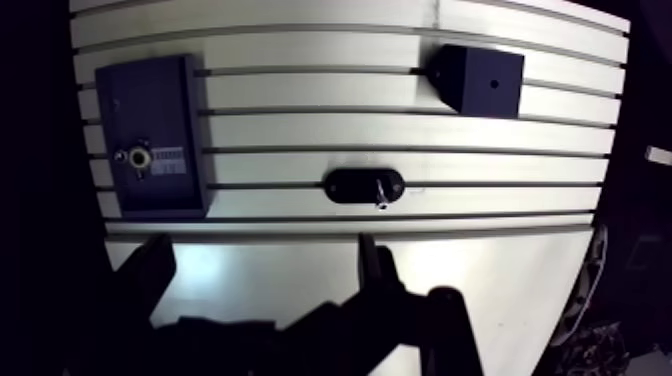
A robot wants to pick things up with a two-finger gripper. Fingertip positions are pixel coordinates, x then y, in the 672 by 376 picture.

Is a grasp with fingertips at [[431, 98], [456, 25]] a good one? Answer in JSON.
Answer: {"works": false, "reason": "slips"}

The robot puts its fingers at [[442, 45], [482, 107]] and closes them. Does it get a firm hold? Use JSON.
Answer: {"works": false, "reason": "finger_hits_object"}

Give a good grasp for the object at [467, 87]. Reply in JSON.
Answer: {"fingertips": [[449, 112], [476, 41]]}

